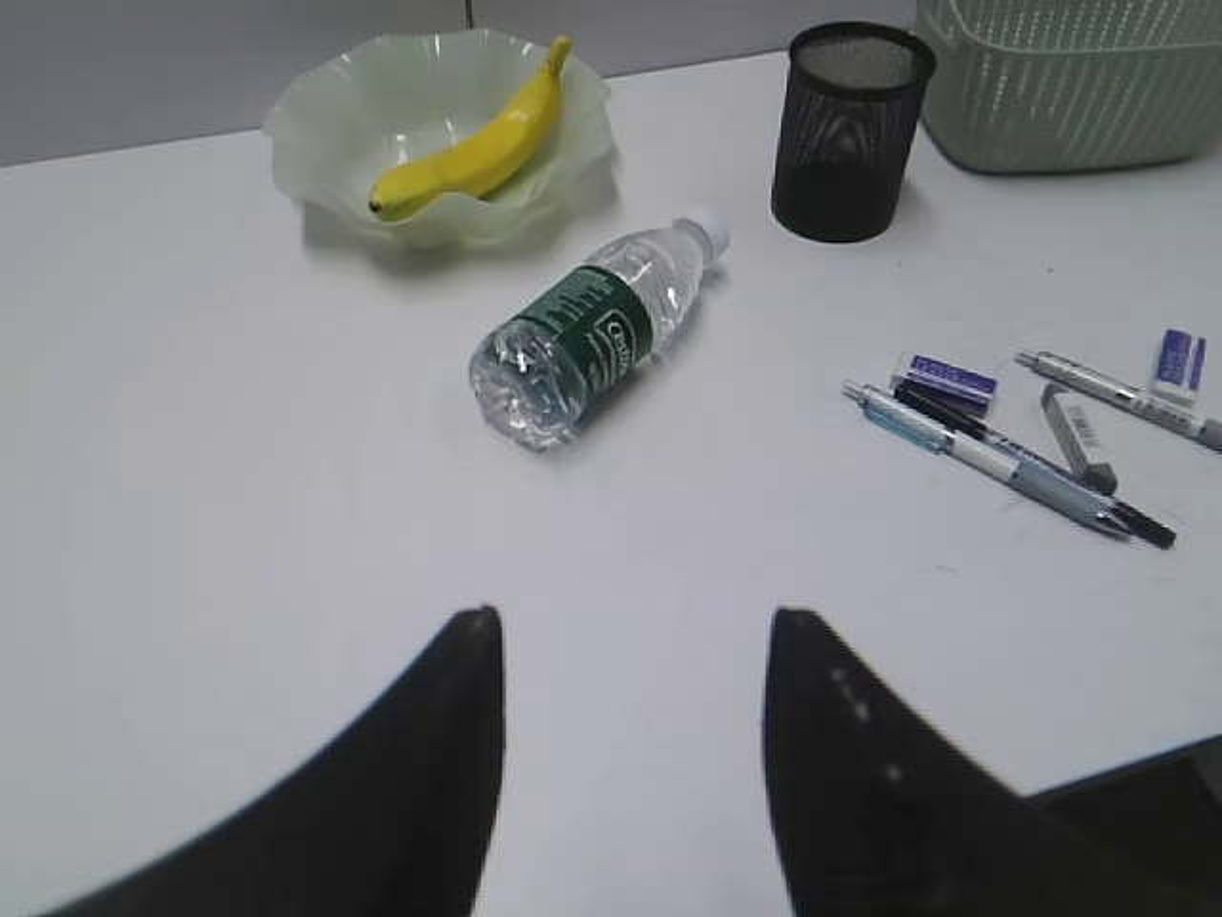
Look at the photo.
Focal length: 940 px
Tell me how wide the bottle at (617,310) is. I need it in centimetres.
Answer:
6 cm
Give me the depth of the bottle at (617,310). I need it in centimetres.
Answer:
46 cm
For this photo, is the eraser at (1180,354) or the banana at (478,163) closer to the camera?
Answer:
the eraser
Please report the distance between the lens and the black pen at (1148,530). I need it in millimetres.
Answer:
426 mm
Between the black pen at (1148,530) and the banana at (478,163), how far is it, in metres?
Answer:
0.41 m
